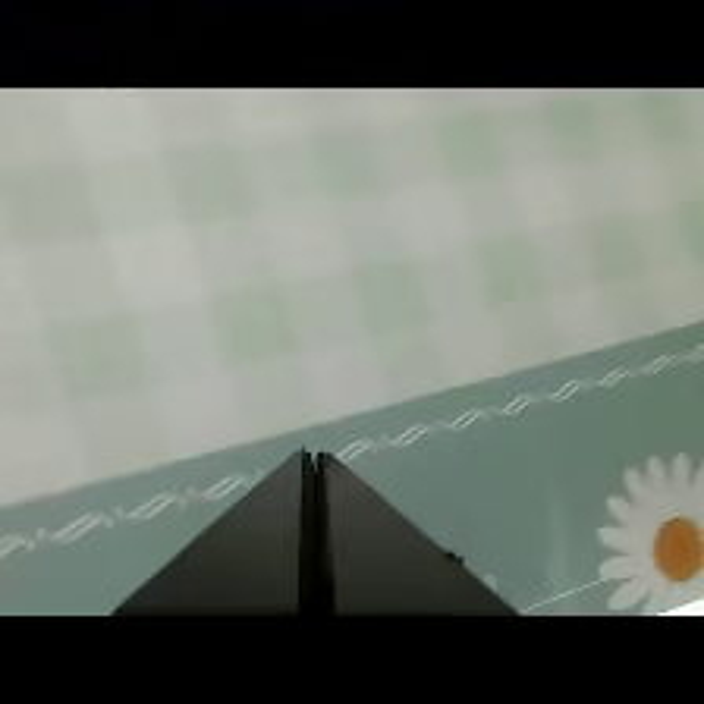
Quick one: depth of point <466, 146>? Answer in a sentence.
The camera sees point <466, 146> at a depth of 16.7 inches.
Estimate the distance from the camera to point <620, 212>. Answer in a sentence.
The depth of point <620, 212> is 17.9 inches.
When you look at this picture and think about how far things are from the camera, which would you say is nearer, point <667, 438> or point <312, 278>? Answer in a sentence.
Between point <667, 438> and point <312, 278>, the one closer to the camera is point <312, 278>.
Point <605, 567> vs point <67, 454>: is the first one farther from the camera?
Yes
